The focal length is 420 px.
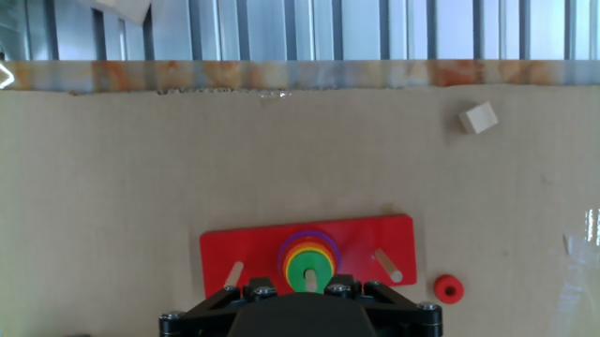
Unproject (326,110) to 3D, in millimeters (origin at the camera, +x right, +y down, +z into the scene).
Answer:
(20, -54, 359)

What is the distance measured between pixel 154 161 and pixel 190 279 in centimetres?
10.7

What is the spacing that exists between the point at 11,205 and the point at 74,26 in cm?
16.0

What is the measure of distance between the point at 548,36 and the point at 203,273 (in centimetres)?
35.7

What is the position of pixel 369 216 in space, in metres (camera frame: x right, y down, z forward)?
(0.057, 0.037, 0.366)

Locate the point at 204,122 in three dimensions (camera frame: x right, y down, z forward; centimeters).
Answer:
(-8.3, -4.4, 35.7)

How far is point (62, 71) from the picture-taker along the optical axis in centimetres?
35.6

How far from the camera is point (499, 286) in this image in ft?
1.234

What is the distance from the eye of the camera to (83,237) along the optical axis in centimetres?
36.3

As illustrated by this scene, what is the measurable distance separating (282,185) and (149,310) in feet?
0.524

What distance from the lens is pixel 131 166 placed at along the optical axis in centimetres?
35.9

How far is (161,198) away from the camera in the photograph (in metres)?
0.362

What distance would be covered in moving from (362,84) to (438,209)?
126mm

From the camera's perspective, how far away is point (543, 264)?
375mm

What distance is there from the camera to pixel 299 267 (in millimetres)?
320

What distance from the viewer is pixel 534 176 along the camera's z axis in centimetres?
36.8

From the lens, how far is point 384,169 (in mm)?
364

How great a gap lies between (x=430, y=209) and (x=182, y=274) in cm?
22.3
